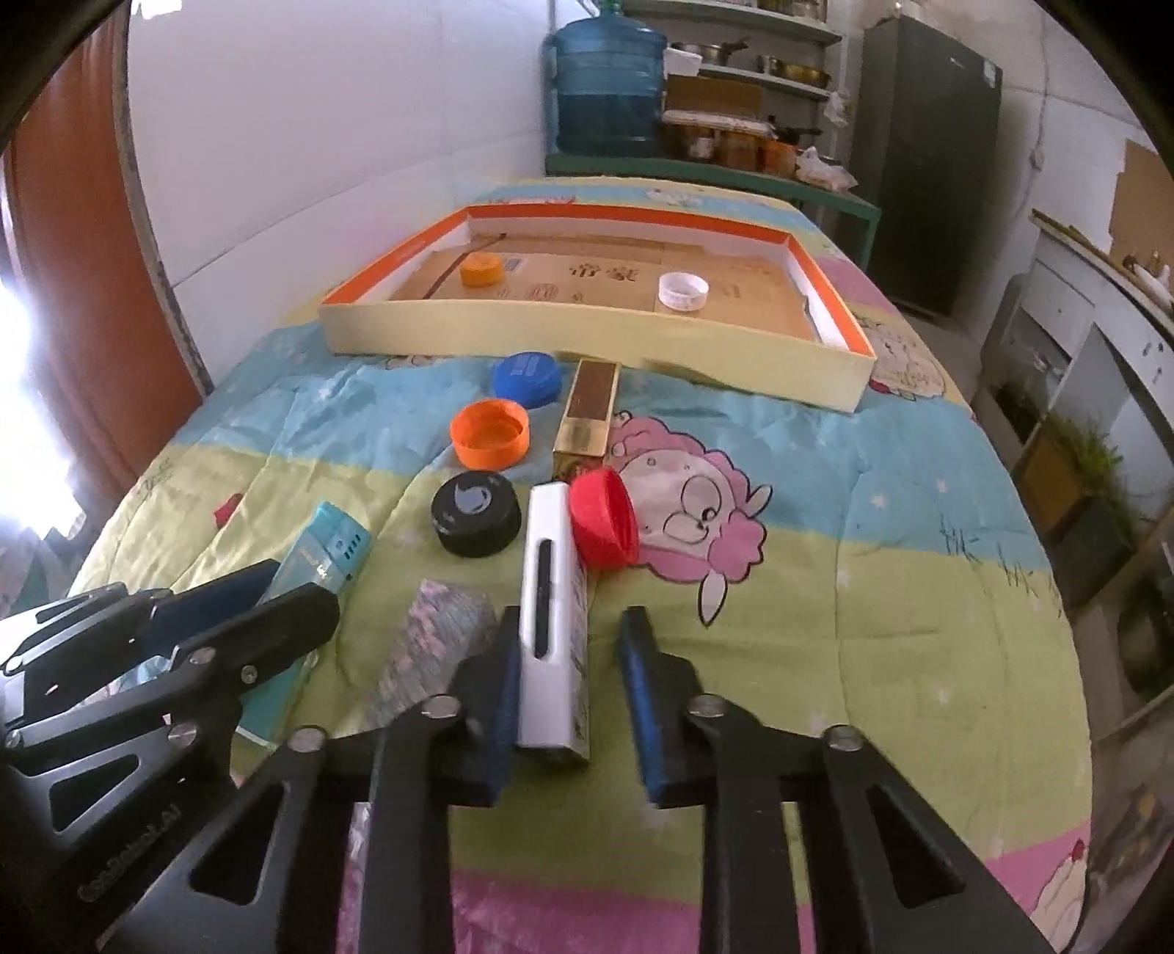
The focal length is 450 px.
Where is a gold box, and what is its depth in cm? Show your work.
Location: (588, 415)
Edges: (563, 417), (609, 426)
Size in pixels = √((609 − 563)² + (426 − 417)²) = 47 px
Actual size ≈ 1.7 cm
Distance from the camera = focal length × actual size ÷ size in pixels = 450 × 1.7 ÷ 47 = 16.3 cm
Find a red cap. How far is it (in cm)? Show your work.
Location: (606, 518)
Edges: (594, 468), (612, 571)
Size in pixels = √((612 − 594)² + (571 − 468)²) = 105 px
Actual size ≈ 3.1 cm
Distance from the camera = focal length × actual size ÷ size in pixels = 450 × 3.1 ÷ 105 = 13.3 cm
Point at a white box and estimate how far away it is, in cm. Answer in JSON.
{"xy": [551, 588], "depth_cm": 11.2}
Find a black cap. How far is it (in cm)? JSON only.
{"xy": [475, 512], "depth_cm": 14.2}
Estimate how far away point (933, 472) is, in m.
0.17
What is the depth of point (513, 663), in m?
0.10
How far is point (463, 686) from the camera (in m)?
0.09
